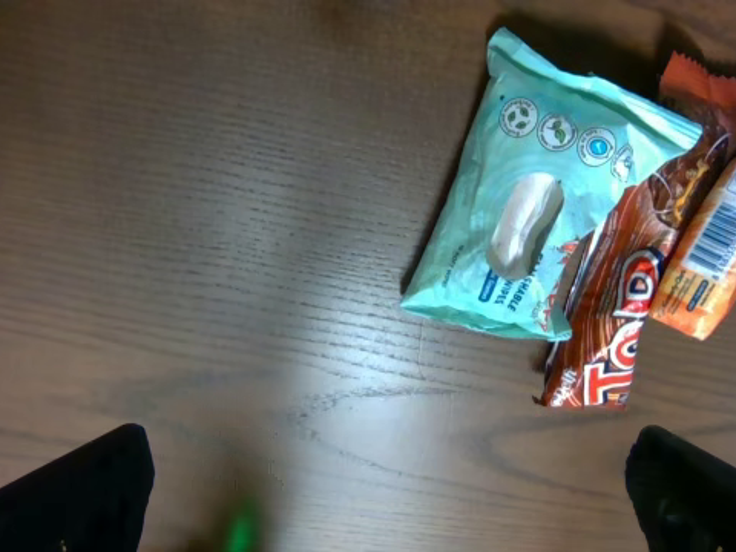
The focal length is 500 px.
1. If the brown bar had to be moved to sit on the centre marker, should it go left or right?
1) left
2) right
1
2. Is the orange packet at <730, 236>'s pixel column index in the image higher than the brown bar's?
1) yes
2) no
1
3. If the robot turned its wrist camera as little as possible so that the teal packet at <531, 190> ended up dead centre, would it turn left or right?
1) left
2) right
2
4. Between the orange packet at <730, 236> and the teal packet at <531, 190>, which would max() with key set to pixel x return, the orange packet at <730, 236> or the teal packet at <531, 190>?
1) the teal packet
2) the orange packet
2
